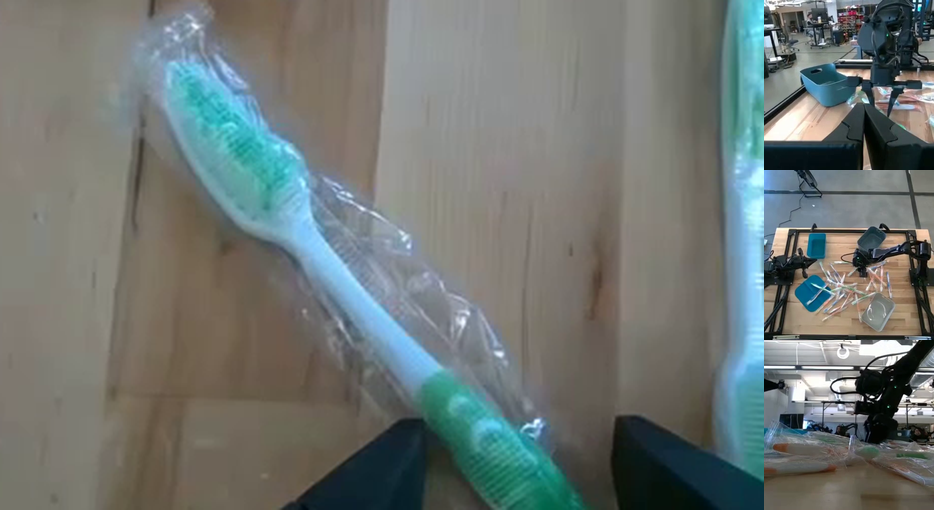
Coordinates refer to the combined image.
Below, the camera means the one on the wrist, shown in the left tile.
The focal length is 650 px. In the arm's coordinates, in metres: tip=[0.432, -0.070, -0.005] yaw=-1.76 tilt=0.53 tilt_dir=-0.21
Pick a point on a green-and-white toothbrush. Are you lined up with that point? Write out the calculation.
Green-and-white toothbrush: pixel (393, 349)
Where the gripper would land: (530, 439)
Error right in the image ≈ -0.023 m
Error up in the image ≈ 0.015 m
Image right, in the arm's axes = (cos(yaw), sin(yaw)) = (cos(-1.76), sin(-1.76)) = (-0.188, -0.982)
Image up, in the arm's axes = (-sin(yaw), cos(yaw)) = (0.982, -0.188)
Move = error right · image right + error up · image up = -0.023 · (-0.188, -0.982) + 0.015 · (0.982, -0.188) = (0.019, 0.020) m
New position = tip + move = (0.432, -0.070) + (0.019, 0.020) = (0.451, -0.050) m
Length of the move = √(0.019² + 0.020²) = 0.028 m
Lined up (within 0.02 m)? 0.028 ≥ 0.02, so no
